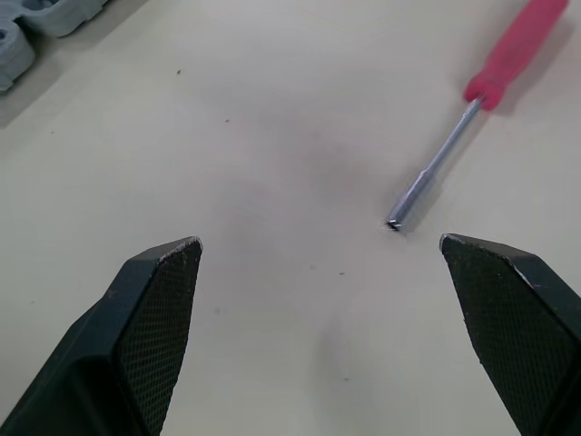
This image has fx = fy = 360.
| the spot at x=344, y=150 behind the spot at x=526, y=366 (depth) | 107 mm. |
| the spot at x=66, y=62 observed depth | 214 mm. |
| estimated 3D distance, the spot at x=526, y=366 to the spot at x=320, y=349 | 78 mm. |
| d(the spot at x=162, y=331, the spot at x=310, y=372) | 75 mm. |
